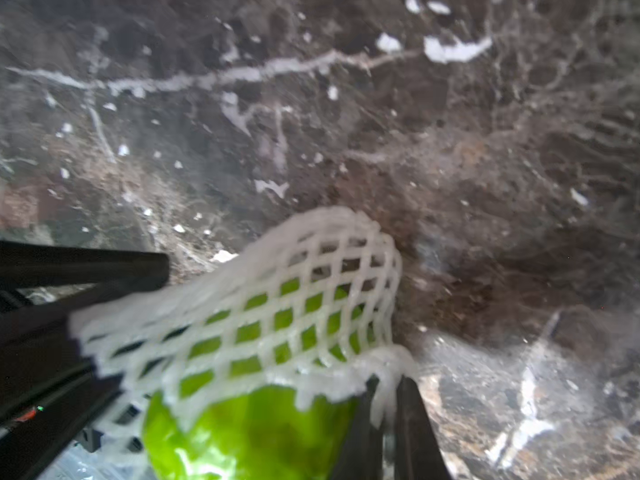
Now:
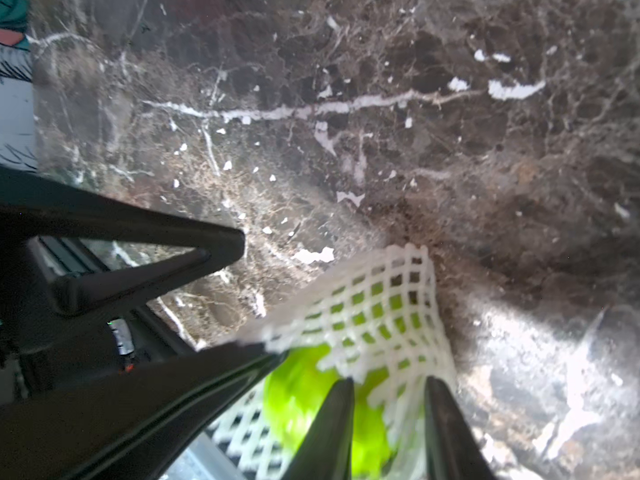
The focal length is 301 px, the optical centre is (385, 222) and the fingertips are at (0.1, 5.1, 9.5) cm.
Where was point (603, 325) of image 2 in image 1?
[558, 328]
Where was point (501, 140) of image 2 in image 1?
[442, 114]
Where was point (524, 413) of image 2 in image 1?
[475, 423]
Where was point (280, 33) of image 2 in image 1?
out of view
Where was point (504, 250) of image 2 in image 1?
[450, 245]
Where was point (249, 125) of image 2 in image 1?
[143, 99]
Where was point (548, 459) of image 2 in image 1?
[501, 469]
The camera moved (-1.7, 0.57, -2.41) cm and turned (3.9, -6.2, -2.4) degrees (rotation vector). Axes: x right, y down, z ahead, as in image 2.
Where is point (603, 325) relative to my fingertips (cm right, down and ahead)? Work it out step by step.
Same point in image 1: (558, 328)
Lens distortion: small
Corrected for the turn = (558, 328) rotated by (-3.9, 6.2, 2.4) degrees = (605, 369)
Shift in y = 369 - 325 = 44 px
Pixels from centre = 369 - 222 = 147 px
Depth = (focal length * move down - pixels from centre * move ahead) / shift = (301 * 0.57 - 147 * (-2.41)) / 44 = (171.57 - (-354.27)) / 44 = 525.84 / 44 = 12.0 cm
Right of the camera: about 8.7 cm
Down from the camera: about 3.8 cm
From the fingertips = (right, down, depth) - fingertips = (8.7, 3.8, 12.0) - (0.1, 5.1, 9.5) = (8.6, -1.3, 2.5) cm
Would closing now pinch that exact spot? no
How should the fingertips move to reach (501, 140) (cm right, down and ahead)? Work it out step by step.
Same point in image 1: (442, 114)
Lens distortion: small
Corrected for the turn = (442, 114) rotated by (-3.9, 6.2, 2.4) degrees = (479, 137)
Shift in x = 479 - 501 = -22 px
Pixels from centre = 479 - 385 = 94 px
Depth = (focal length * move right - pixels from centre * move ahead) / shift = (301 * (-1.7) - 94 * (-2.41)) / (-22) = (-511.7 - (-226.54)) / (-22) = -285.16 / (-22) = 13.0 cm
Right of the camera: about 5.0 cm
Down from the camera: about -3.3 cm
From the fingertips = (right, down, depth) - fingertips = (5.0, -3.3, 13.0) - (0.1, 5.1, 9.5) = (4.9, -8.4, 3.5) cm
Would closing now pinch that exact spot? no
